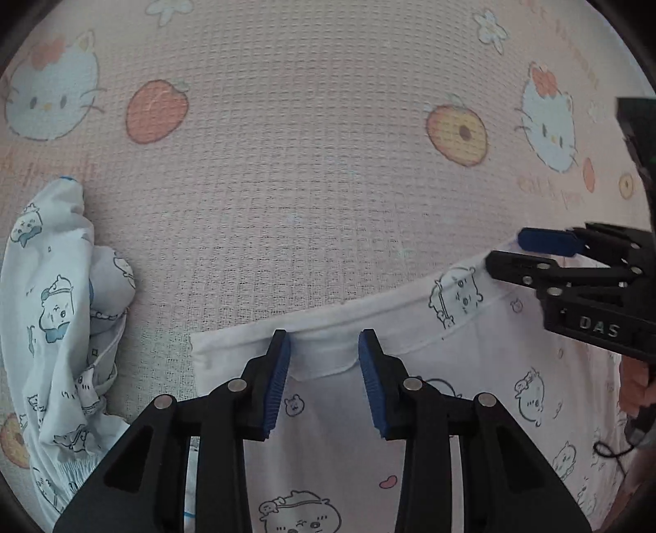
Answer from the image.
Q1. From the camera, how far is pixel (399, 255)? No need to be exact.
A1. About 16 cm.

Q2. Say the depth of pixel (174, 335). No need to be exact.
A2. About 13 cm.

Q3. Which of these is closer to the viewer: pixel (187, 427) or pixel (355, 249)?
A3. Pixel (187, 427).

Q4. Compute the depth of pixel (426, 306) in camera coordinates. No need to be exact.
A4. About 15 cm.

